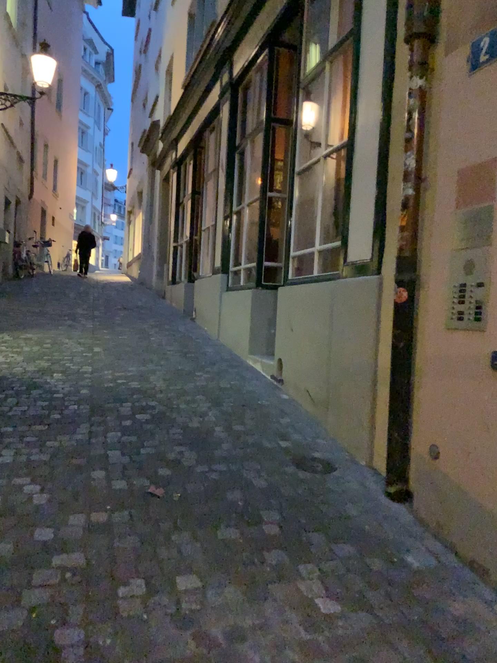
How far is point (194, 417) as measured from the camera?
12.7 ft

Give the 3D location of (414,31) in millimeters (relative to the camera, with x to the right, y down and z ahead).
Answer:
(914, -1607, 3006)

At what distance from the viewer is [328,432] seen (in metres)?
3.74

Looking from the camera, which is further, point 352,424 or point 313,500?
point 352,424

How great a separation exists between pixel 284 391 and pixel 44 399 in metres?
1.91

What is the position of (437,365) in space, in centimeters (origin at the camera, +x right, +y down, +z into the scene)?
(91, 20, 263)

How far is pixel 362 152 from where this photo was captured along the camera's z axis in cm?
361

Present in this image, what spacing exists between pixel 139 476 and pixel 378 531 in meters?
1.24

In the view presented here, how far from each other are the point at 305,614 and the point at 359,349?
1796 mm

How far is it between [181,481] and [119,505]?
15.6 inches

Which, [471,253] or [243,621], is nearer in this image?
[243,621]

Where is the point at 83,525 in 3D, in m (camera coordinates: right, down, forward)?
(-0.71, 0.87, 2.37)

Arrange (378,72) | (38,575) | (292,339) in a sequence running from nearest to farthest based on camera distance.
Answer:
1. (38,575)
2. (378,72)
3. (292,339)

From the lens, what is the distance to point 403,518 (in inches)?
106

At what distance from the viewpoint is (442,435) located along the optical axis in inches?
101

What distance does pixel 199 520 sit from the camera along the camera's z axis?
8.22ft

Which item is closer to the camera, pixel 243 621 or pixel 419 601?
pixel 243 621

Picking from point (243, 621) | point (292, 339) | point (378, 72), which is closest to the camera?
point (243, 621)

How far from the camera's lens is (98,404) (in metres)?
4.04

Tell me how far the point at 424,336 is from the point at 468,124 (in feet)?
3.32

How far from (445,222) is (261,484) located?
162cm

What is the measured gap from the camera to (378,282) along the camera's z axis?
320 cm

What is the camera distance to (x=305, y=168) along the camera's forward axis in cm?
483
